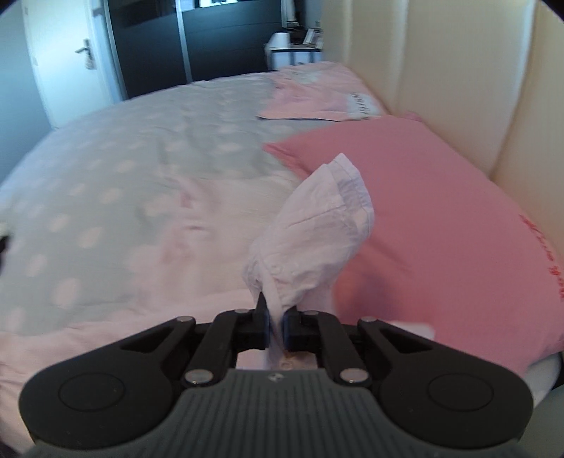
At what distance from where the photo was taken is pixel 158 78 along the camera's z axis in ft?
6.310

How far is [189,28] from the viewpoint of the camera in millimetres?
1634

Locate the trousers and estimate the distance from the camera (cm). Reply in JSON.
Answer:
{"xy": [314, 240], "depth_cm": 13.1}

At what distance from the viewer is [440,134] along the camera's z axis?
1.769 feet

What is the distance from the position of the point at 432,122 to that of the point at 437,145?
0.190 metres

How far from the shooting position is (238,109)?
89.3cm

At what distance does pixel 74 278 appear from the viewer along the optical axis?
39.5 centimetres

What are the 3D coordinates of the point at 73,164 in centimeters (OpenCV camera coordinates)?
(-76.9, -27.6, 74.1)

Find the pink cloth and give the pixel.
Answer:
(141,268)

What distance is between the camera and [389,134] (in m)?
0.468

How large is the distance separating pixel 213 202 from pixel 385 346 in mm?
375

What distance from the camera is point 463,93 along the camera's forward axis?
415mm

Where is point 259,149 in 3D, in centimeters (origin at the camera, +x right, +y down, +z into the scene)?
(-4.8, -23.2, 66.3)

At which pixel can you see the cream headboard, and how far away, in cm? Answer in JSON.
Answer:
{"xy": [441, 70], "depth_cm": 46.0}

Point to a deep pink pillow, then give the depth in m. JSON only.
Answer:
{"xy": [441, 218], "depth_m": 0.303}

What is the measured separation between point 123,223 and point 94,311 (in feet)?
0.689

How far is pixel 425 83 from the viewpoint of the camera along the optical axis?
536 millimetres

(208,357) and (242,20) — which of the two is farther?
(242,20)

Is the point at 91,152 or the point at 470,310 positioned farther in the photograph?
the point at 91,152

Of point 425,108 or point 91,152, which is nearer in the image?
point 425,108

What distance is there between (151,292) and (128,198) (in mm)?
338
